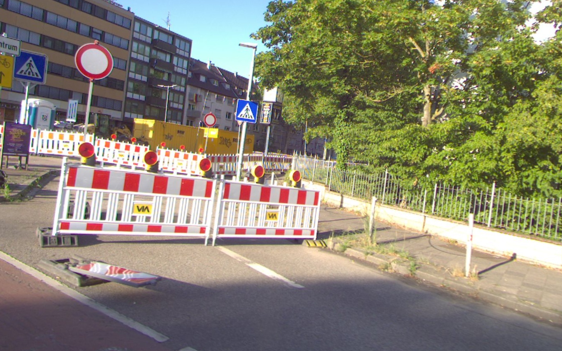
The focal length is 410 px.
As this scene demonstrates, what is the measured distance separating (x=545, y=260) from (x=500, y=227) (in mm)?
2279

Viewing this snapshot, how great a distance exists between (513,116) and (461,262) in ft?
10.6

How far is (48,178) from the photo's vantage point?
12.1m

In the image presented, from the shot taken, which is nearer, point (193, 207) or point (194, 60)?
point (193, 207)

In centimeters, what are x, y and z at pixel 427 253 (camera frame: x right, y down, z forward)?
(278, 141, 777)

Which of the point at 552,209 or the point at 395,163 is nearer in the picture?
the point at 552,209

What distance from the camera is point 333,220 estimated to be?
10.3 metres

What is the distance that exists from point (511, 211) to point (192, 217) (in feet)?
22.5

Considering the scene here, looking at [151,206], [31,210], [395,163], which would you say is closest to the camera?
[31,210]

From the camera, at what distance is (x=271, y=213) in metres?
10.5

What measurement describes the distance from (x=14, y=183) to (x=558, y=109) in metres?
11.9

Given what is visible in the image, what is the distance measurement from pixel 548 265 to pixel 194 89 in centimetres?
6902

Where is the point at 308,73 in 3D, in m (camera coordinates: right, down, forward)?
(1.07, -3.86, 16.08)

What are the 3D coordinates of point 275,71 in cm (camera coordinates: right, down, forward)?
(-21, -383, 1566)

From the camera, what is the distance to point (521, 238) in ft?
26.1

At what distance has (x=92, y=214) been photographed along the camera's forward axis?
7823mm

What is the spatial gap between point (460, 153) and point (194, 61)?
73228mm

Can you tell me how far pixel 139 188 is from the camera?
19.9 feet

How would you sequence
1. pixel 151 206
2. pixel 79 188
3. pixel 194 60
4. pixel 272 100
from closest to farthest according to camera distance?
1. pixel 79 188
2. pixel 151 206
3. pixel 272 100
4. pixel 194 60

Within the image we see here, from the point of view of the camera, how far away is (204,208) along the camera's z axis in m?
10.6

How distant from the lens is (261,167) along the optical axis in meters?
25.0

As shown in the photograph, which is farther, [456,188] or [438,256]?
[456,188]

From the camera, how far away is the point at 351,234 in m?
8.05
